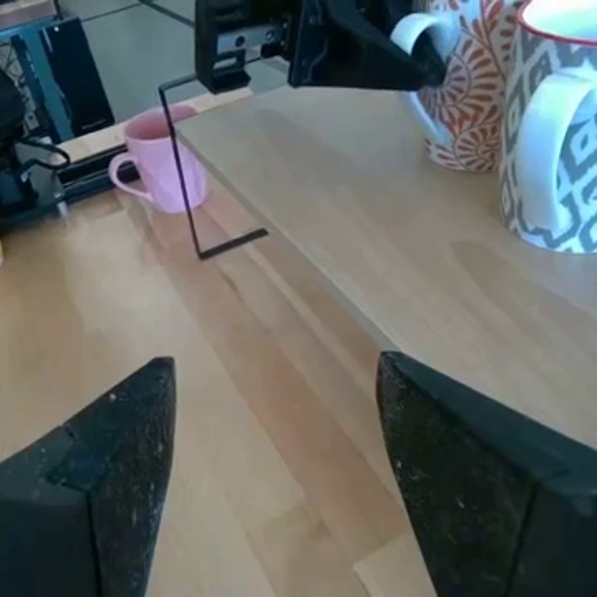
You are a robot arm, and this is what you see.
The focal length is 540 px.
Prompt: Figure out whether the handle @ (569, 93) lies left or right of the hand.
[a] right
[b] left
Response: [a] right

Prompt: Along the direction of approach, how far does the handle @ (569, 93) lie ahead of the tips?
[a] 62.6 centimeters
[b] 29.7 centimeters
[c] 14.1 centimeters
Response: [c] 14.1 centimeters

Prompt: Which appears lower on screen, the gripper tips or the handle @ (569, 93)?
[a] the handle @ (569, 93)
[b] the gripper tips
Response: [b] the gripper tips

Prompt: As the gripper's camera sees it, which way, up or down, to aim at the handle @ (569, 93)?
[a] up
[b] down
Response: [a] up

